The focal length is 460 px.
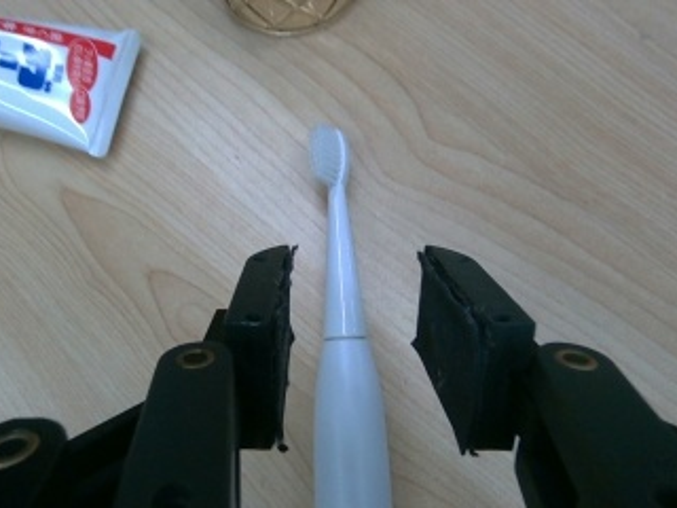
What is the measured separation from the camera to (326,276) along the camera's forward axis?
17.1cm

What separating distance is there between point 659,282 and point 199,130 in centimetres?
19.0

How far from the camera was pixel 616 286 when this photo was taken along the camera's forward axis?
17.4cm

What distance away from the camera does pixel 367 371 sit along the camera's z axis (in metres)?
0.152

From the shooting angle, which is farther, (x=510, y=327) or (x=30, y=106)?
(x=30, y=106)

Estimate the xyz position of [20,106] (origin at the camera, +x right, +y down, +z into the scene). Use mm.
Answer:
(-131, -61, 181)

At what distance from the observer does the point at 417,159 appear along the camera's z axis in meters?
0.189

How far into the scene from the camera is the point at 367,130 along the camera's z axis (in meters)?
0.193

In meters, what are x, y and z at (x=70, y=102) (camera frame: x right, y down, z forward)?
(-0.110, -0.062, 0.182)

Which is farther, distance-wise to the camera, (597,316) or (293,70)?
(293,70)

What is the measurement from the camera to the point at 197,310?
0.577ft

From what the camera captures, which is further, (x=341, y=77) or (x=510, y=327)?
(x=341, y=77)

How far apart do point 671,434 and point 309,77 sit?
18.1 centimetres

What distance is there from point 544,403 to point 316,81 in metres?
0.168

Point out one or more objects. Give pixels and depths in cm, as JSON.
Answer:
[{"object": "white toothbrush", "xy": [341, 318], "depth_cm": 15.7}]

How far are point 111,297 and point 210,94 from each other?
0.316 feet

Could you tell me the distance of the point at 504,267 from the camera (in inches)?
6.96

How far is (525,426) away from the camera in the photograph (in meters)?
0.073
